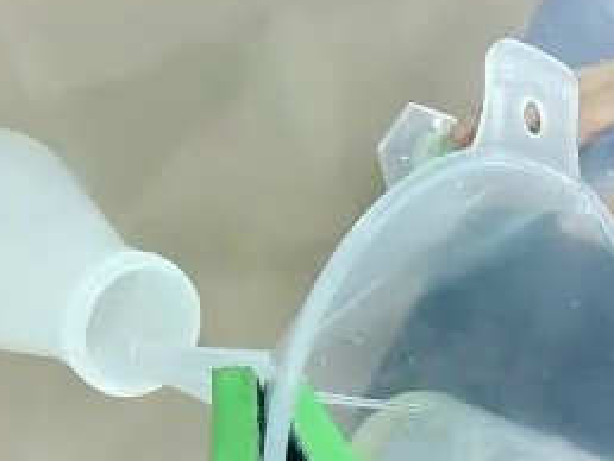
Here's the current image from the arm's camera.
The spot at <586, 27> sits 86 in from the camera.
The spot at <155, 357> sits 11 in from the camera.
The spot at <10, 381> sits 17 in from the camera.
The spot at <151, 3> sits 17 in from the camera.
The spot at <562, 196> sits 7 in from the camera.
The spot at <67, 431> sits 18 in from the camera.
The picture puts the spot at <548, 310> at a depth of 8 in.
